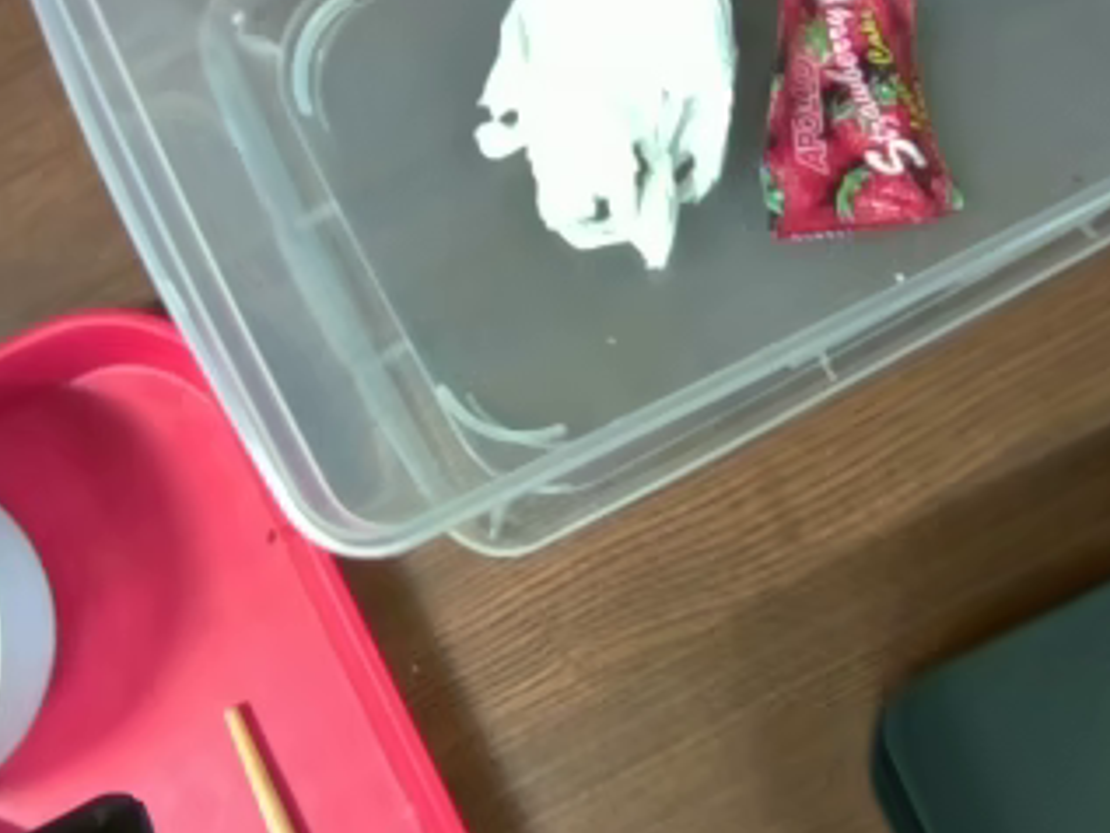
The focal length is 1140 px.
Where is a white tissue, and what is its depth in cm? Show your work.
Location: (618, 43)
Opposite edges: (508, 17), (730, 81)
Size in the image = √((730 - 508)² + (81 - 17)²) = 231 px
Real size ≈ 6.2 cm
Depth = focal length × real size / size in the image = 1140 × 6.2 / 231 = 30.6 cm
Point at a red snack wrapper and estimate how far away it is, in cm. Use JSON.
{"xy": [849, 159], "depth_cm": 31.1}
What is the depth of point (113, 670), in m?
0.322
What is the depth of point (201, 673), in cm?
32.1
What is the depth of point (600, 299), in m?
0.326
